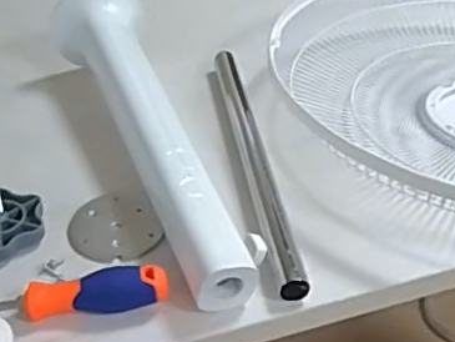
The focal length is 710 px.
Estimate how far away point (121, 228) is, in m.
0.625
